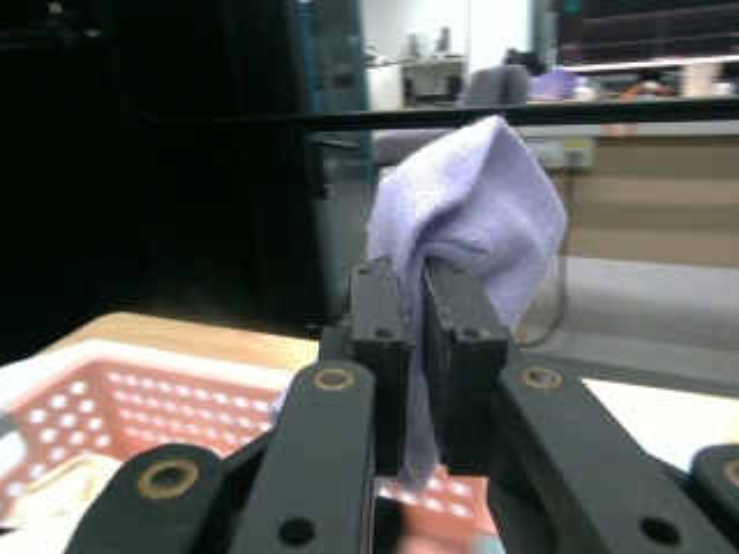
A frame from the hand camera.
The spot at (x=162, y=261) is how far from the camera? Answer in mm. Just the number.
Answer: 1528
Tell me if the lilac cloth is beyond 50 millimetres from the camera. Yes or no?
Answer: Yes
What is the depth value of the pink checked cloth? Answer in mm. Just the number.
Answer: Pink checked cloth not visible
